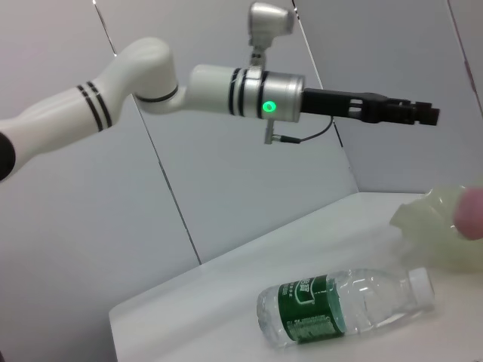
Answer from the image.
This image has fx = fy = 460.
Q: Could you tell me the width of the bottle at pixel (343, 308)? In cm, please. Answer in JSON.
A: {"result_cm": 6.4}
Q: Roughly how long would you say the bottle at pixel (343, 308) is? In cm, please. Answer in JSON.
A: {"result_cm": 18.3}
